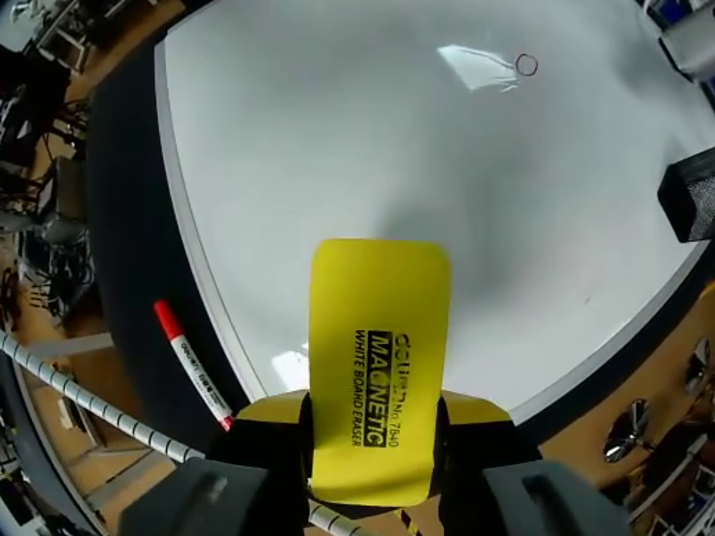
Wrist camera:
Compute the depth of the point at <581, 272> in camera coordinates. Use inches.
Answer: Roughly 7.3 in.
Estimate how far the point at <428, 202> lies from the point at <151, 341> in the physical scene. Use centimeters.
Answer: 27.9 cm or so.
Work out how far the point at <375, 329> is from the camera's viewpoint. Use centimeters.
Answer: 9.3 cm.
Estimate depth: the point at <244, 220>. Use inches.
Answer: Its depth is about 8.4 in.
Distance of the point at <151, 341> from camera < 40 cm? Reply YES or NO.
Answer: YES
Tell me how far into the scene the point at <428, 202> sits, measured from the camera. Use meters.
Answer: I'd estimate 0.200 m.
